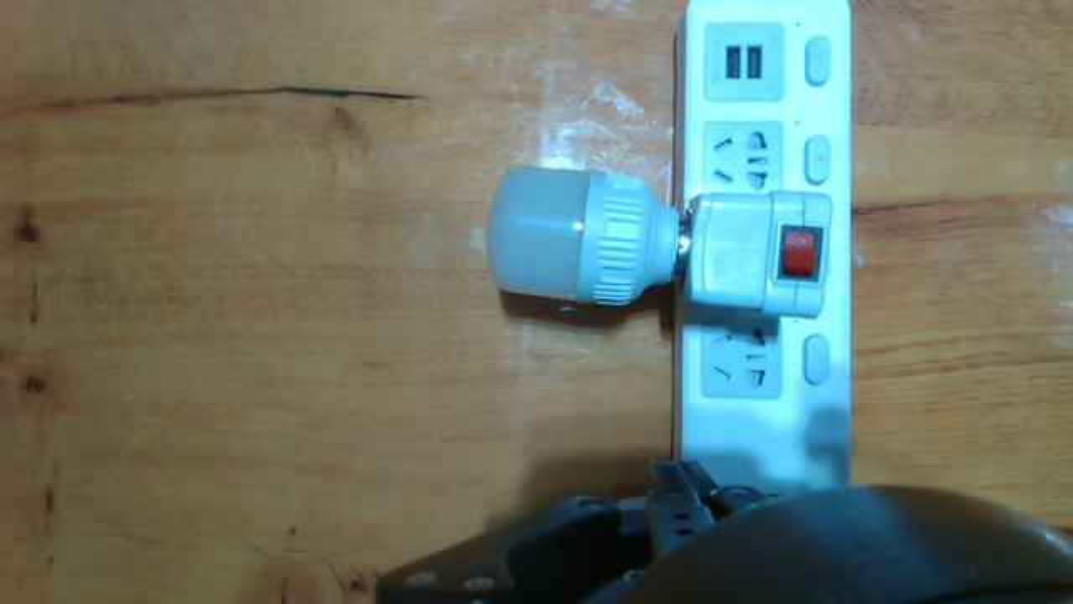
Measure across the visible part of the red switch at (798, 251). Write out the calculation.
Real size ≈ 1.5 cm
Endpoints: (798, 232), (798, 275)
Apparent size = 275 - 232 = 43 px
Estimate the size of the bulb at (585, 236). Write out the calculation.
Real size ≈ 6.9 cm
Endpoints: (488, 230), (678, 243)
Apparent size = √((678 - 488)² + (243 - 230)²) = 190 px
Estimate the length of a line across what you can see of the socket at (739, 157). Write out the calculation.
Real size ≈ 3.2 cm
Endpoints: (704, 157), (782, 157)
Apparent size = 782 - 704 = 78 px
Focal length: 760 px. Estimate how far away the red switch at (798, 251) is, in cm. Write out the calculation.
Depth = focal length · real size / apparent size = 760 · 1.5 / 43 = 26.5 cm
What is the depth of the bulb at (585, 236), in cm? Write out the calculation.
Depth = focal length · real size / apparent size = 760 · 6.9 / 190 = 27.6 cm
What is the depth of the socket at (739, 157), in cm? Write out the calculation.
Depth = focal length · real size / apparent size = 760 · 3.2 / 78 = 31.2 cm
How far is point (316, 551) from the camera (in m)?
0.355
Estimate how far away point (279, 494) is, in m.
0.356
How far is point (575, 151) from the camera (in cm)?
35.6
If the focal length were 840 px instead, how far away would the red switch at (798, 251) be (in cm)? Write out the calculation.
Depth = focal length · real size / apparent size = 840 · 1.5 / 43 = 29.3 cm
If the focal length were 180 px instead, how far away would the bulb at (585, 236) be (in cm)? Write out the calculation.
Depth = focal length · real size / apparent size = 180 · 6.9 / 190 = 6.5 cm
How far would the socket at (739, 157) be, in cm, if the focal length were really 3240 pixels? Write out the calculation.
Depth = focal length · real size / apparent size = 3240 · 3.2 / 78 = 132.9 cm
